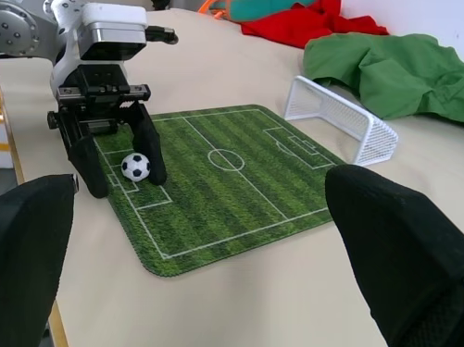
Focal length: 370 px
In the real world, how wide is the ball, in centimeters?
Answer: My estimate is 2.2 centimeters.
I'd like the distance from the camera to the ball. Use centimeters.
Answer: I'd estimate 28.9 centimeters.
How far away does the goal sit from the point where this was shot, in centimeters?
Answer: 42.8 centimeters.
